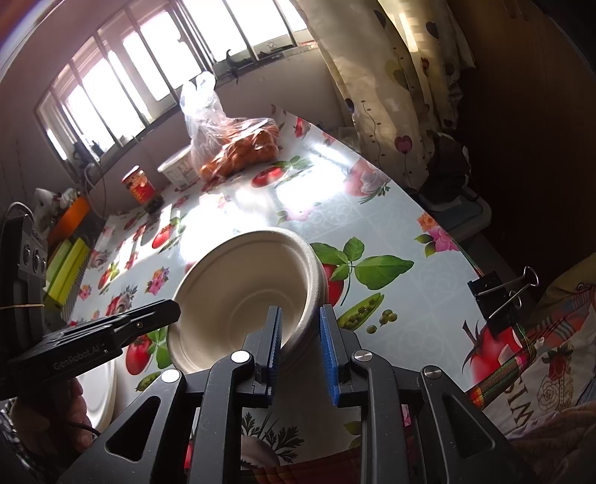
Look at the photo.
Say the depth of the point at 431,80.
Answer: 51.0 cm
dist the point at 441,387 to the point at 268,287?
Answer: 15.9 cm
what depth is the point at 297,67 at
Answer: 55.0 cm
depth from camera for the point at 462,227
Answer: 54.7 cm
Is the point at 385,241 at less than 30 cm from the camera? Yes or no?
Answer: yes
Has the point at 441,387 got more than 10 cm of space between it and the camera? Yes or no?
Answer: no
